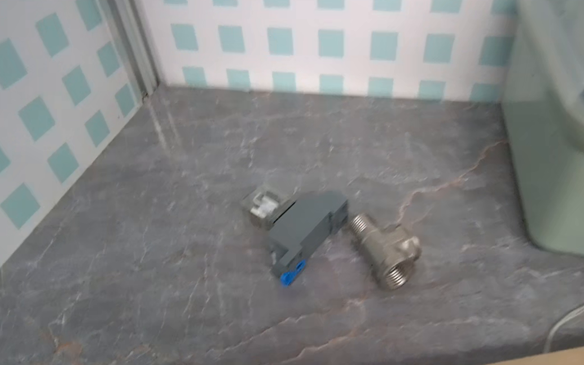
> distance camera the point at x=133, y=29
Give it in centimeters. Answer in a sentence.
The range from the camera to the point at x=133, y=29 is 47.1 cm.
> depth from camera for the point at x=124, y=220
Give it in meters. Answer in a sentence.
The z-distance from the camera to the point at x=124, y=220 is 0.312 m.
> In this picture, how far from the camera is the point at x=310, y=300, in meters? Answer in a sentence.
The camera sees the point at x=310, y=300 at a depth of 0.239 m.
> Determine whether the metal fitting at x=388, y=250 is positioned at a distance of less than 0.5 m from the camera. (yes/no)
Yes
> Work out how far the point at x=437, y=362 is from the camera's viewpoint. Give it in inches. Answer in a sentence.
The estimated depth of the point at x=437, y=362 from the camera is 7.9 in.
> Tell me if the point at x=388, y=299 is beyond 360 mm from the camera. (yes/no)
No
